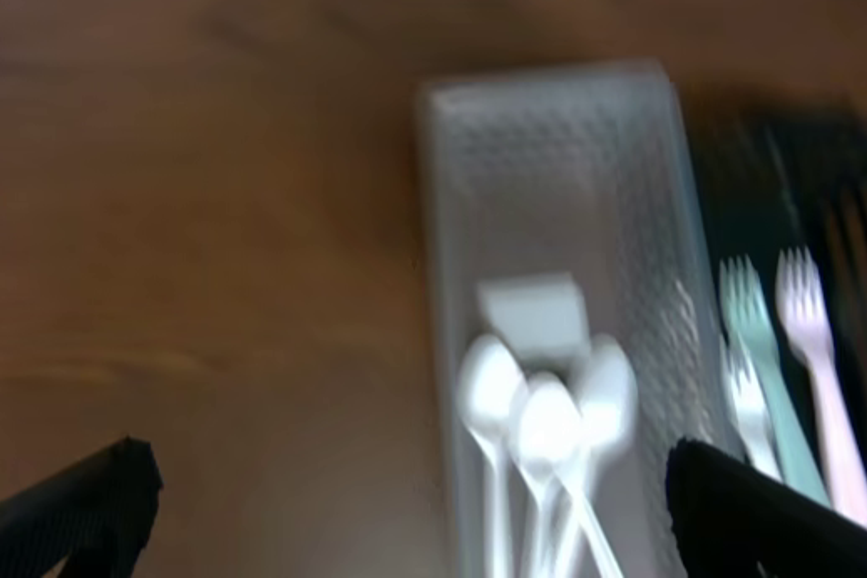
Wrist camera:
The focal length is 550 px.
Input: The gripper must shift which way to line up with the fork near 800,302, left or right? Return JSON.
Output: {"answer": "right"}
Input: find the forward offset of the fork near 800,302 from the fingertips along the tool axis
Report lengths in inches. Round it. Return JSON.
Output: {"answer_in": 9}
